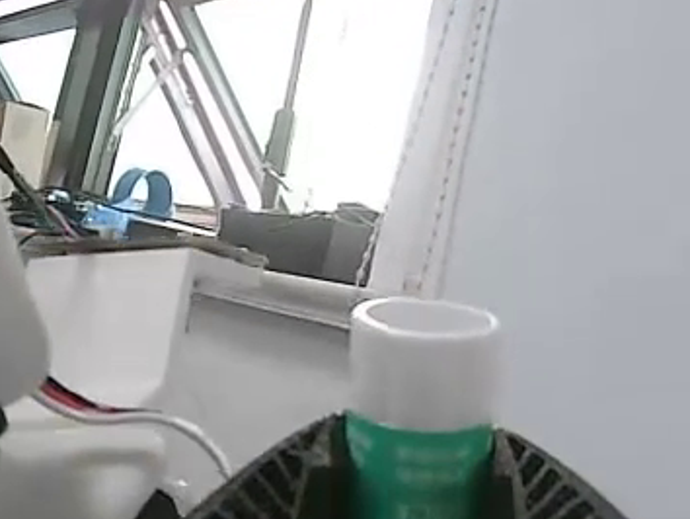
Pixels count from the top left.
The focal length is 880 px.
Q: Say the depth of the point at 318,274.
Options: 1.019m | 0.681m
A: 0.681m
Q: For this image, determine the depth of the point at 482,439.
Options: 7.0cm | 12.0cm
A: 12.0cm
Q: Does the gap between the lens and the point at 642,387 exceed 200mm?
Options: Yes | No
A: Yes
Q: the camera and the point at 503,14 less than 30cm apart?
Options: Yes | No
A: No
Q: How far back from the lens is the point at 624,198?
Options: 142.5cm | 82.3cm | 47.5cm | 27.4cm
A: 47.5cm
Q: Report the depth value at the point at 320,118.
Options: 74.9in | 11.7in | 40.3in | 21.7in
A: 40.3in
